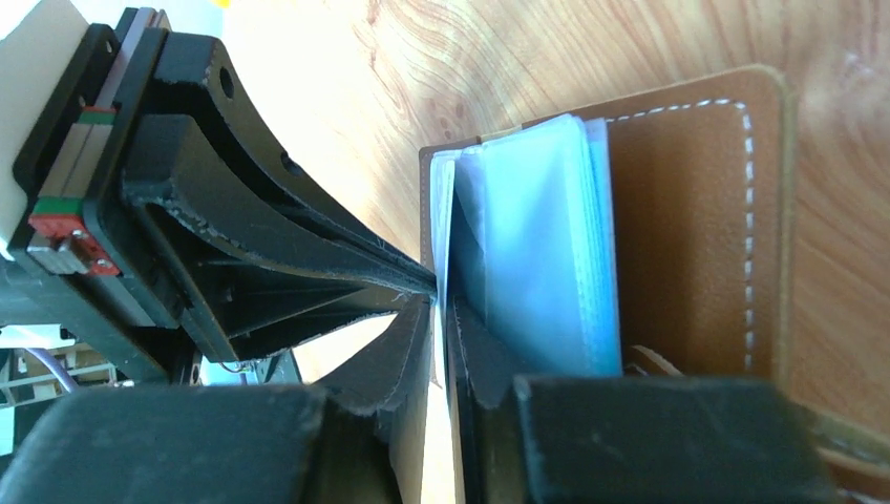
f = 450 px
**Question:** Estimate how far the card holder seen at (699, 131) sits to the left or right of the gripper tips. Say it as you would aloud.
**Answer:** Right: six centimetres.

